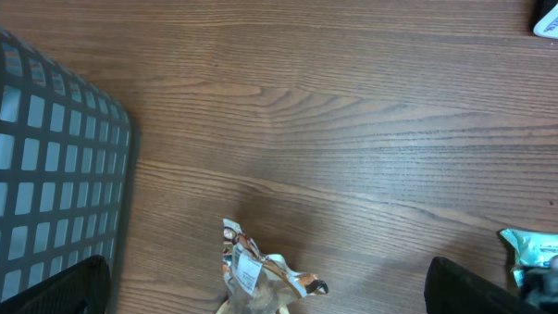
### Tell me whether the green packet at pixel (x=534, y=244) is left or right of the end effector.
right

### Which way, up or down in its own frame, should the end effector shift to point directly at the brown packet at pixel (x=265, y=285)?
down

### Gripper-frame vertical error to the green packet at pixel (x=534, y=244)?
down: 0.151 m

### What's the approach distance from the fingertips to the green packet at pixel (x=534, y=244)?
approx. 0.191 m

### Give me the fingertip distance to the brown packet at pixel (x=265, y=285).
approx. 0.229 m

